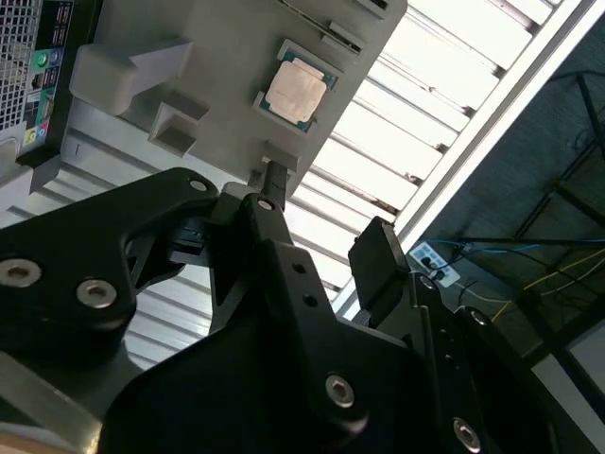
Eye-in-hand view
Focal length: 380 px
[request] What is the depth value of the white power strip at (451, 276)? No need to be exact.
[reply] 1435 mm.
